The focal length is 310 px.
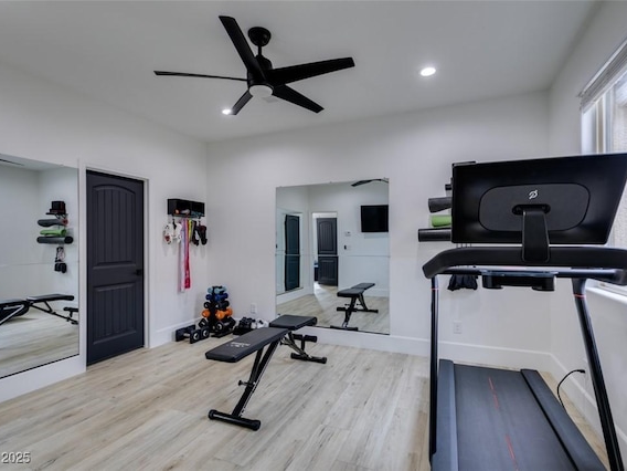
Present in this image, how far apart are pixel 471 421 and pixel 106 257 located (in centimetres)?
387

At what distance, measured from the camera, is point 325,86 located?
10.1 feet

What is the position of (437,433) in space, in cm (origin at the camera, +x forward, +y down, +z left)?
(185, 120, -76)

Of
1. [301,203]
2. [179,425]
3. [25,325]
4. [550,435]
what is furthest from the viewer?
[301,203]

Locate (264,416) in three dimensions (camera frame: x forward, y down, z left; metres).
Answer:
(2.39, 1.39, 0.37)

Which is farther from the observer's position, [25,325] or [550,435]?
[25,325]

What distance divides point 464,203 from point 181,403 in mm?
2689

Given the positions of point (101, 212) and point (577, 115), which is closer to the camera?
point (577, 115)

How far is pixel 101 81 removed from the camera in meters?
3.06

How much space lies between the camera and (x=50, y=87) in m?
3.07

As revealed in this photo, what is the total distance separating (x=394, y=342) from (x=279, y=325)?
4.80 ft

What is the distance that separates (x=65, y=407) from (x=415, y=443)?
2.77 m

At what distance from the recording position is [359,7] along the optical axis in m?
2.05

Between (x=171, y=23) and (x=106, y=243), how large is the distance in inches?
97.9

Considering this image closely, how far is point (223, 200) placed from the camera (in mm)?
4730

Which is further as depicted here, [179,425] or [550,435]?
[179,425]

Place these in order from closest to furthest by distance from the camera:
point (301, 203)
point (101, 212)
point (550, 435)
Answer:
1. point (550, 435)
2. point (101, 212)
3. point (301, 203)

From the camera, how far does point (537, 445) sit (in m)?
1.73

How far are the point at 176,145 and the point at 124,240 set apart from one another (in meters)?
1.50

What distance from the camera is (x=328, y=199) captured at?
13.5ft

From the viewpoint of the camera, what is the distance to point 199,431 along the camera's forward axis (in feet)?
7.24

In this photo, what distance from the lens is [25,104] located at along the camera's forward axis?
2.90 metres

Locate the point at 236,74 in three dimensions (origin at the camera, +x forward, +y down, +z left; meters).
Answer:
(2.89, -1.50, 0.71)
